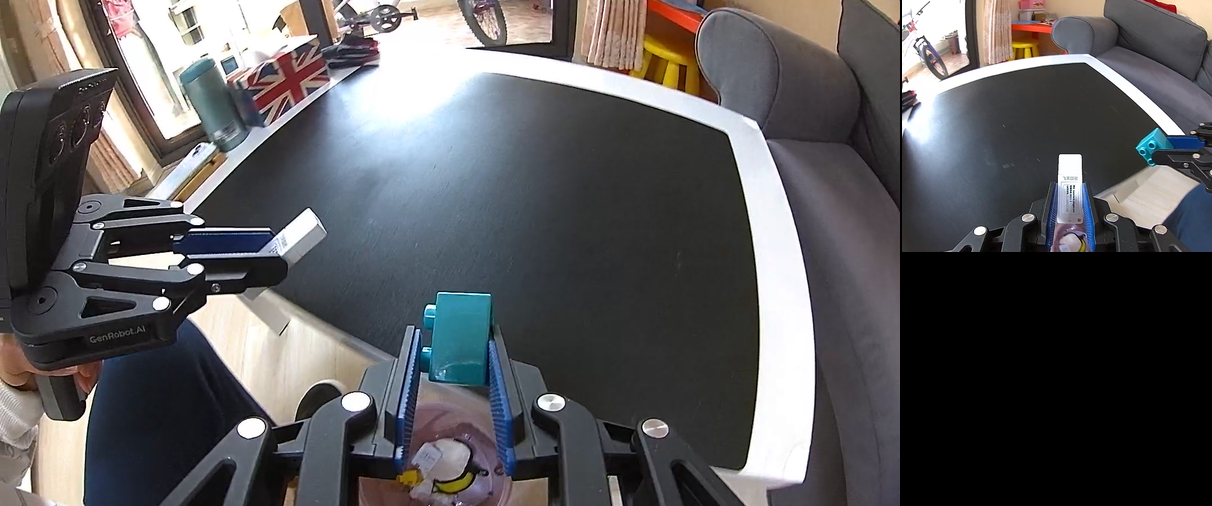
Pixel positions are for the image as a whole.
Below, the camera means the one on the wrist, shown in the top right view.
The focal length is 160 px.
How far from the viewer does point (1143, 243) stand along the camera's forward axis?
5.1 cm

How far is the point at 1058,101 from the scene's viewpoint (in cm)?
37.3

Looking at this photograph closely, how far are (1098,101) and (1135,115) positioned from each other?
100 mm

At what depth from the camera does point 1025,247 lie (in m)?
0.056

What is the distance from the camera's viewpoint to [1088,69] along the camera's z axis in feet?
1.735

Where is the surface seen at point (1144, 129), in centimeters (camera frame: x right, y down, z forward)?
(20.3, 0.3, 32.9)

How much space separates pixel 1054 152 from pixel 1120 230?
0.210 meters

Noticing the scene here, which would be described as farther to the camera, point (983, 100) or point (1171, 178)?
point (1171, 178)

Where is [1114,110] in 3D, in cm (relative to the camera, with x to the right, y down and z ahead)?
(13.8, -4.0, 36.6)

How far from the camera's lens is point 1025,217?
0.072m

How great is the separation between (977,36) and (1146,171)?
64.67 inches

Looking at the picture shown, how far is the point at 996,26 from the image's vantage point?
1.066 m

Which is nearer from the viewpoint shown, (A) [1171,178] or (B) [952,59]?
(A) [1171,178]

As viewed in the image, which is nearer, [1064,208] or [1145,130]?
[1064,208]

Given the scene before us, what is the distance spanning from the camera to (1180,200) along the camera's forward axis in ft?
2.026

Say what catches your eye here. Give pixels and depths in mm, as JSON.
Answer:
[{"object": "white USB stick", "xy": [1070, 180], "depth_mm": 117}, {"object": "black tabletop", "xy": [1006, 134], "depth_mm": 289}]

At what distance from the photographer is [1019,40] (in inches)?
54.12

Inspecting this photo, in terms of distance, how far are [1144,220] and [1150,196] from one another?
14.0 centimetres
